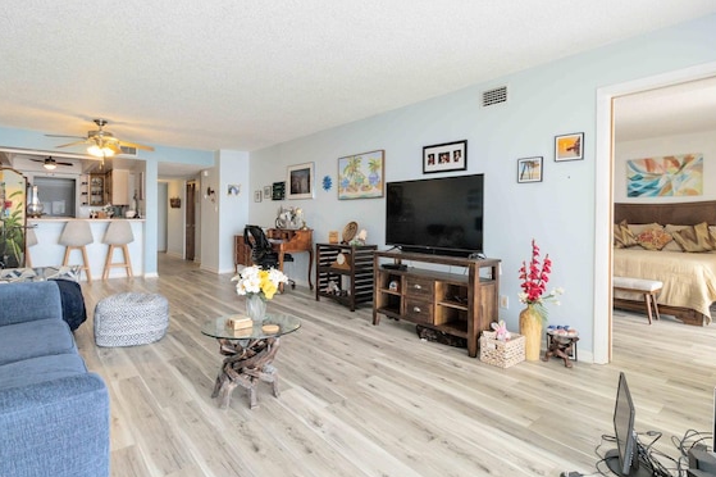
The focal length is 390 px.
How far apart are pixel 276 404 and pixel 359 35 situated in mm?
2451

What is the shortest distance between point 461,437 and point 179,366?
6.52 ft

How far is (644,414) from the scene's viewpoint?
2281mm

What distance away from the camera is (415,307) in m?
3.56

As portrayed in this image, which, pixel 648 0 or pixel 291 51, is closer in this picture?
pixel 648 0

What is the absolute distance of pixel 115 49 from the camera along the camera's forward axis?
279 centimetres

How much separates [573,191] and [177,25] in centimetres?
310

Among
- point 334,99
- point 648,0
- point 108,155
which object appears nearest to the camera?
point 648,0

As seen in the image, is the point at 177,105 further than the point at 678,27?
Yes

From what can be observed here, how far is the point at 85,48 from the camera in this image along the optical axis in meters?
2.76

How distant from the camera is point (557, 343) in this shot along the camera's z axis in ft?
9.83

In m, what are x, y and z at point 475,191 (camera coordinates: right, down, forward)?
(1.00, -0.40, 3.32)

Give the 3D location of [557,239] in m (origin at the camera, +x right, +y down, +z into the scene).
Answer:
(1.61, 0.00, 3.17)

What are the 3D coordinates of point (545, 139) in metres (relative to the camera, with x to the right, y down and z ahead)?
(1.54, -0.82, 3.21)

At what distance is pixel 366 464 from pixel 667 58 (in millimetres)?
3124

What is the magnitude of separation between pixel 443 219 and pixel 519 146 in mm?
894

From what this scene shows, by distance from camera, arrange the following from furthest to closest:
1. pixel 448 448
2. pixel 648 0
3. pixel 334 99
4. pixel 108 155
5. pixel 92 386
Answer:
1. pixel 108 155
2. pixel 334 99
3. pixel 648 0
4. pixel 448 448
5. pixel 92 386

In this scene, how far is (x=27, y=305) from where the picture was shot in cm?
237

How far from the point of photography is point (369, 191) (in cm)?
478

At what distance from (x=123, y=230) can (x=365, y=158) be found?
4.47 meters

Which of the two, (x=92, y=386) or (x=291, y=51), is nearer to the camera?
(x=92, y=386)

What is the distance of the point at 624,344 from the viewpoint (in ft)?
11.4

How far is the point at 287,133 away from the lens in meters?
5.78
